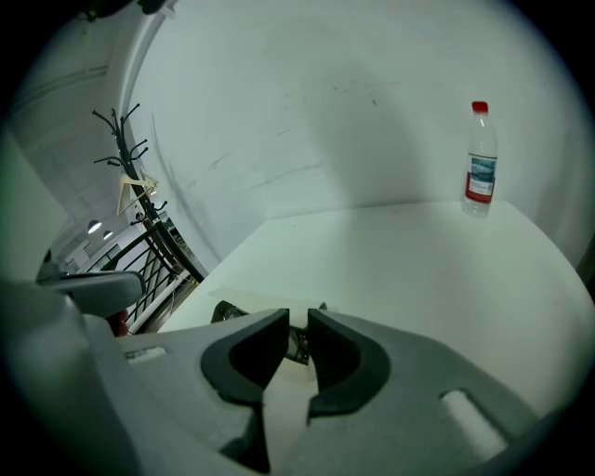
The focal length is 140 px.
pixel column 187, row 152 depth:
546 millimeters
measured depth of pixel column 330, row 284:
212 millimeters
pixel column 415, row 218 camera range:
261 millimeters
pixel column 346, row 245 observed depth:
272 millimeters
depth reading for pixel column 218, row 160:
502 millimeters
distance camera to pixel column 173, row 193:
830 millimeters
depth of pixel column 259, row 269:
304 millimeters
